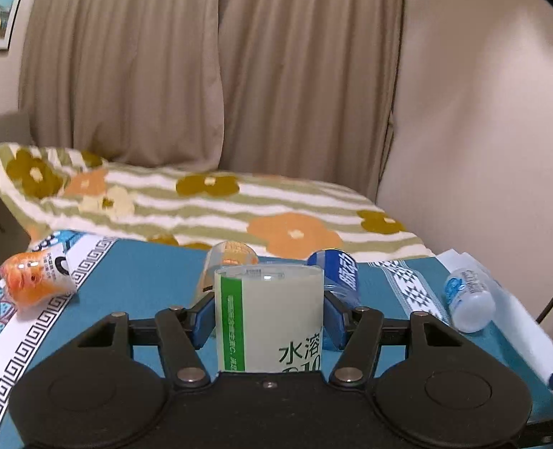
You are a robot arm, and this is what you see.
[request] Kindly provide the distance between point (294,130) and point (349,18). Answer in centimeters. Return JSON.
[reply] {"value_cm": 75}
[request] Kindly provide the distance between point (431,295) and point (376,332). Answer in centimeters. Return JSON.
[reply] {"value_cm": 31}
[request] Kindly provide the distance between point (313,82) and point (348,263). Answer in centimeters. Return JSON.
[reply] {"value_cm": 128}
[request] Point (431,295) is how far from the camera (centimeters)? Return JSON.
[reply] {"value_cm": 33}
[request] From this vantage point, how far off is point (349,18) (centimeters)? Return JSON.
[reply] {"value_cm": 109}
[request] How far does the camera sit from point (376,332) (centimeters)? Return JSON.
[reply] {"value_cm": 8}
